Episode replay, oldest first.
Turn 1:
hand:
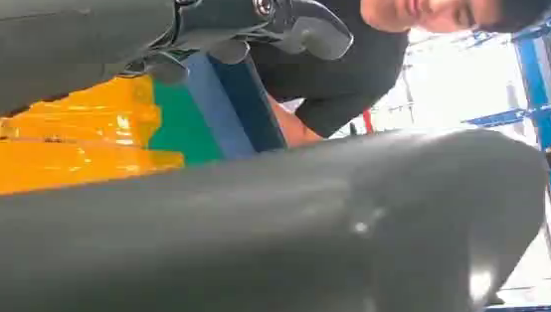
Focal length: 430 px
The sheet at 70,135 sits 41.8 cm from the camera.
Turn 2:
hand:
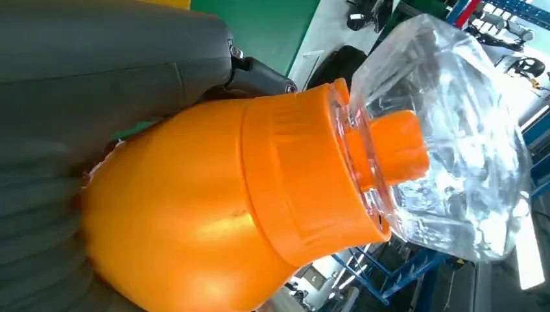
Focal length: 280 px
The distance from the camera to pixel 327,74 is 84.3 cm.
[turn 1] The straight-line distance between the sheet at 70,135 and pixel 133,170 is 8.4 cm.
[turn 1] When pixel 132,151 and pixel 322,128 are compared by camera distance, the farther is pixel 322,128.
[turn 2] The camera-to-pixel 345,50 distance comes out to 85.2 cm.
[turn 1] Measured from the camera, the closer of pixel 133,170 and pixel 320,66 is pixel 133,170.
